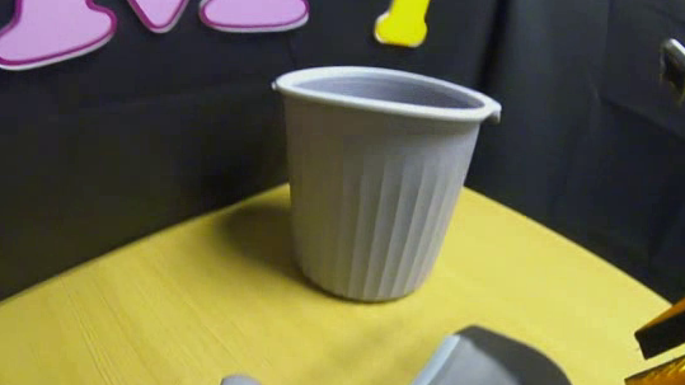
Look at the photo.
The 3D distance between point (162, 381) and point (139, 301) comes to 12.5 cm.
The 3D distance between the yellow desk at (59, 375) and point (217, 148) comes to 36.7 cm.
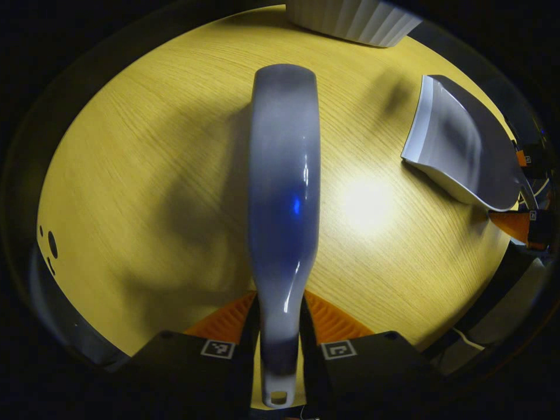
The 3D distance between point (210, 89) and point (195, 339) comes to 21.5 cm.
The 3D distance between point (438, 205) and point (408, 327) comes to 19.1 cm.
